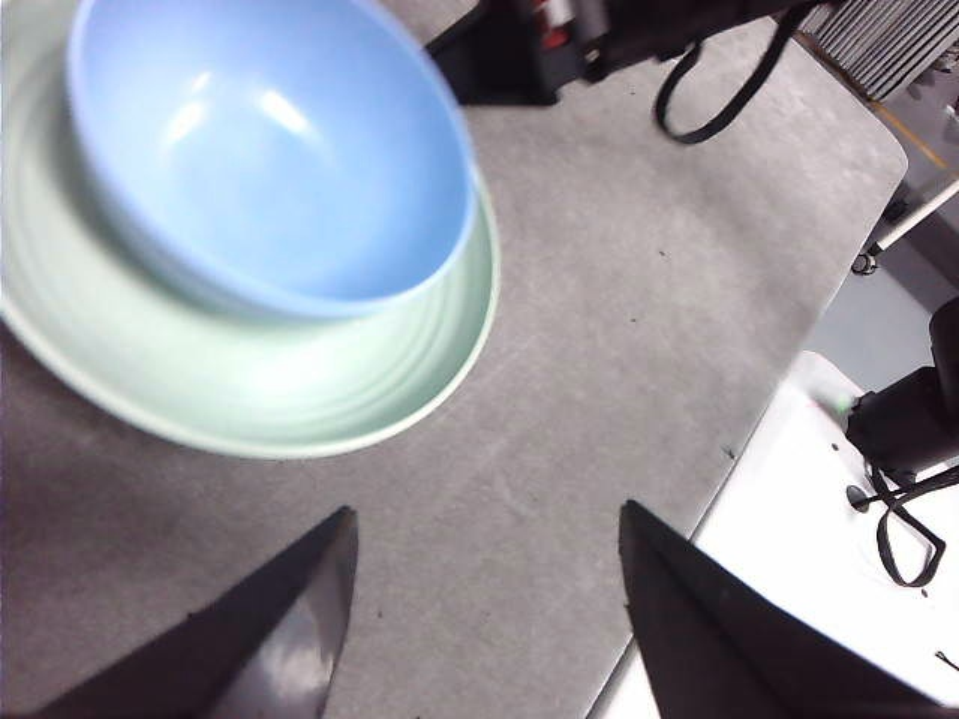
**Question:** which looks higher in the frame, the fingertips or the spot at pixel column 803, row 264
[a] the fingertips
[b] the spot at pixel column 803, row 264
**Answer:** [b] the spot at pixel column 803, row 264

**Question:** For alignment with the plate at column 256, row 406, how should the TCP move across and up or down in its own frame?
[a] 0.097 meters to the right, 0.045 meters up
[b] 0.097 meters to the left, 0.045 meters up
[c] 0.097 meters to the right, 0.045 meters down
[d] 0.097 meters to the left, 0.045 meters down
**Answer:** [d] 0.097 meters to the left, 0.045 meters down

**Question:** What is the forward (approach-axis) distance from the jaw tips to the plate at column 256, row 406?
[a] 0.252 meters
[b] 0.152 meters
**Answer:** [b] 0.152 meters

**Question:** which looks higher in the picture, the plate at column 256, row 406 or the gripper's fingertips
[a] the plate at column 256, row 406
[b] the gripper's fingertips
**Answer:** [a] the plate at column 256, row 406

